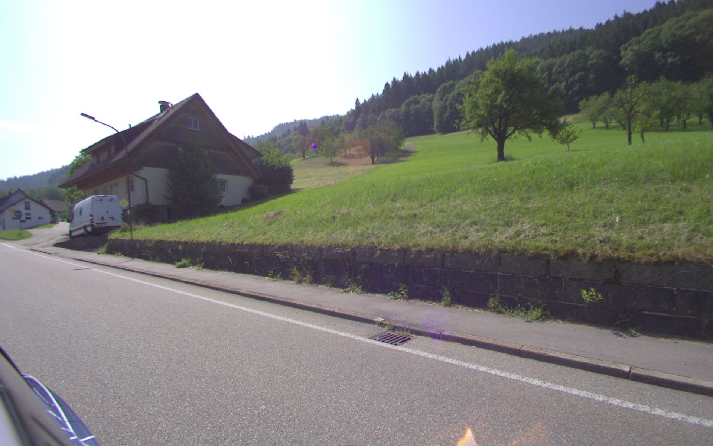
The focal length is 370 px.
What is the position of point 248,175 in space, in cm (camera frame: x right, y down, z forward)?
(-1052, -466, 3826)

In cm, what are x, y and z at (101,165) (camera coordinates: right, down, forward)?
(-2121, -460, 3148)

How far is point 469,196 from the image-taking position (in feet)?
26.0

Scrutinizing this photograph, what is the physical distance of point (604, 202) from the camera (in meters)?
5.84

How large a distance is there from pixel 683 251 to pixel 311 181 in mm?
61962

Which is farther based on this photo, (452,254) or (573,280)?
(452,254)

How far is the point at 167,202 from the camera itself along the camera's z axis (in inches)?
1229

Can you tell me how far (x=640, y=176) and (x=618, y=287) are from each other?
256cm

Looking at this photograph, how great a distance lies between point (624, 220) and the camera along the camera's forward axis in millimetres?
5290

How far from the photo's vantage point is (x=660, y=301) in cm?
447

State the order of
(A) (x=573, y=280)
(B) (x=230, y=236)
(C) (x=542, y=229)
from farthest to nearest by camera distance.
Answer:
1. (B) (x=230, y=236)
2. (C) (x=542, y=229)
3. (A) (x=573, y=280)

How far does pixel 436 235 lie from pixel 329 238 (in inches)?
110

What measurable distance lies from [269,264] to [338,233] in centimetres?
240

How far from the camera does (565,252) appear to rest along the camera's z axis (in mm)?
5306

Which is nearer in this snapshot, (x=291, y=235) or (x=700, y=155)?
(x=700, y=155)

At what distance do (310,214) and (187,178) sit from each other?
2329cm

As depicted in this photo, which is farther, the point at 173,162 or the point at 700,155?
the point at 173,162

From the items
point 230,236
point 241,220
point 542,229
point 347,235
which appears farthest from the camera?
point 241,220

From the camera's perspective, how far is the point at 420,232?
7269 mm

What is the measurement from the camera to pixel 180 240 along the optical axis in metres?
14.2

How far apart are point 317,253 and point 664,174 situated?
22.0 ft

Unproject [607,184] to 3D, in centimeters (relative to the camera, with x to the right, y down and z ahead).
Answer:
(443, -63, 639)

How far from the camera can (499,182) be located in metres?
8.12
